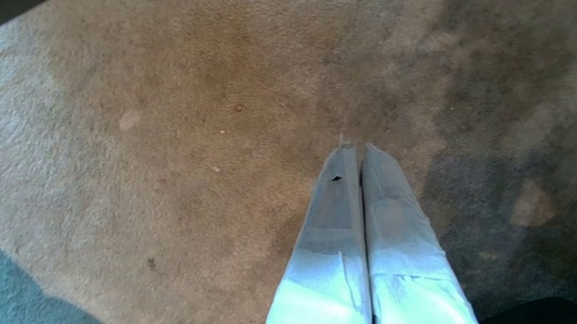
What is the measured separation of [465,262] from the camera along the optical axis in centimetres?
48.7

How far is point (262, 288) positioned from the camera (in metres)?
0.516

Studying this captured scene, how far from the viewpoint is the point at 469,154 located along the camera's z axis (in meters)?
0.462

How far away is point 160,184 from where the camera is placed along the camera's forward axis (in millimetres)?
501

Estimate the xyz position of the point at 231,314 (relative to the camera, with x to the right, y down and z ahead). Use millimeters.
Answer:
(-67, 182, 527)

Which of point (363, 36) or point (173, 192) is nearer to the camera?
point (363, 36)

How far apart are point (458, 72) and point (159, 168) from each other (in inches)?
13.13

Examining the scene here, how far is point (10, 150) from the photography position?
1.679 feet

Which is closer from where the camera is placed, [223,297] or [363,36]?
[363,36]

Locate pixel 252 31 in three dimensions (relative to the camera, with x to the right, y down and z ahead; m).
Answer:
(-0.036, -0.132, 0.459)

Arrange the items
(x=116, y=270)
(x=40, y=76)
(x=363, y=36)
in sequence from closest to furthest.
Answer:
(x=363, y=36), (x=40, y=76), (x=116, y=270)

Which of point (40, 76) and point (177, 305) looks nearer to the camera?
point (40, 76)

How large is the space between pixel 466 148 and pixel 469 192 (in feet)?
0.161

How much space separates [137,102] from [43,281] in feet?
0.828

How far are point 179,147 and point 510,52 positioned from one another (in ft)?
1.174

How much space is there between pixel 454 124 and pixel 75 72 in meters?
0.403

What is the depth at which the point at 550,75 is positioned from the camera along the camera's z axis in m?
0.438

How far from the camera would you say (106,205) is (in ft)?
1.682

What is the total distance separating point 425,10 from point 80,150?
0.394 meters

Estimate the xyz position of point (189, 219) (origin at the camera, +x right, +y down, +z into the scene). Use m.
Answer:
(-0.111, 0.066, 0.507)

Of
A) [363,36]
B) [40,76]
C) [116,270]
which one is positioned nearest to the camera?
[363,36]

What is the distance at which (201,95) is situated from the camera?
0.477 m

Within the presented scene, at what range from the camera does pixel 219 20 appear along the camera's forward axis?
46.0 centimetres
